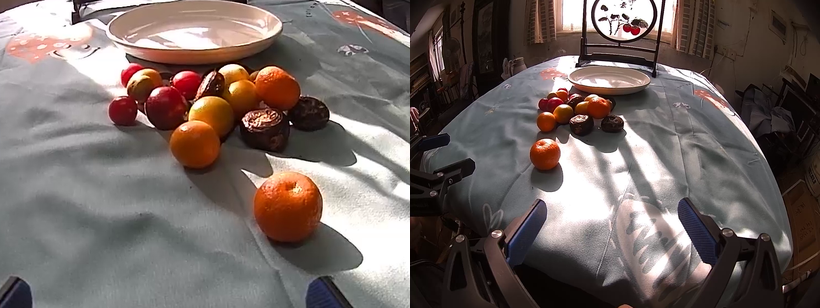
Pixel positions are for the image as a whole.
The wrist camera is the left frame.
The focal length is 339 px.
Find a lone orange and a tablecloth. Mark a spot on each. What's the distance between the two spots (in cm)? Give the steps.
Lone orange: at (287, 207), depth ~ 19.5 cm
Tablecloth: at (57, 218), depth ~ 24.2 cm
Difference across the image ~ 15.5 cm
Depth difference = 24.2 - 19.5 = 4.7 cm
Straight-line distance = sqrt(difference across the image**2 + depth difference**2) = sqrt(15.5**2 + 4.7**2) = 16.2 cm
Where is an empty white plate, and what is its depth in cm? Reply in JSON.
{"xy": [194, 31], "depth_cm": 48.9}
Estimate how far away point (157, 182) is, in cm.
26.3
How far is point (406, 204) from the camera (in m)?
0.214
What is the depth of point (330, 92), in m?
0.343
